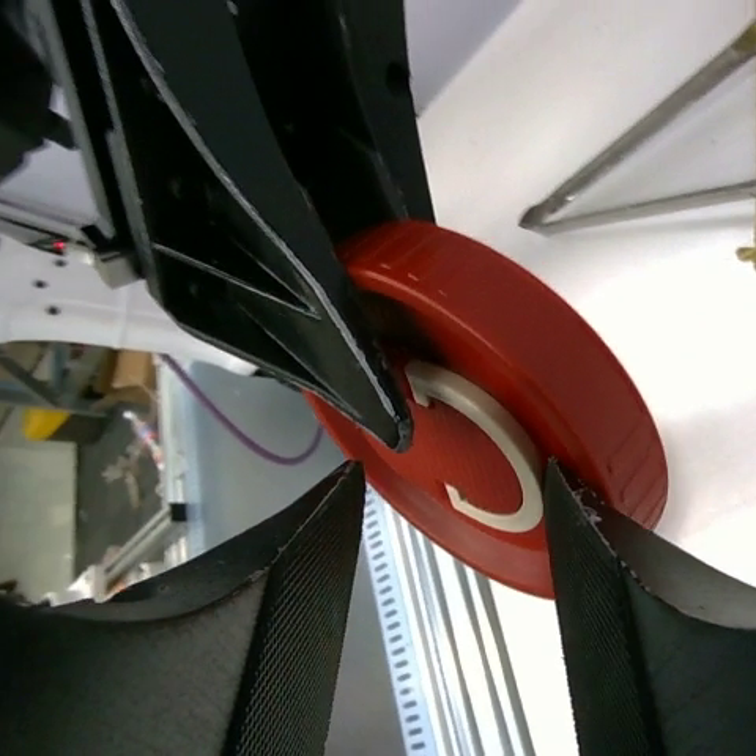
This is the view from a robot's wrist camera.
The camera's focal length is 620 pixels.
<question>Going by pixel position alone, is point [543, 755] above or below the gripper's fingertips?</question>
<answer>below</answer>
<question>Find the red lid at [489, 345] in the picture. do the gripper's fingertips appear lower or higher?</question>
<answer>lower</answer>
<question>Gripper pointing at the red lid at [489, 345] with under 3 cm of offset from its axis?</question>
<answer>no</answer>
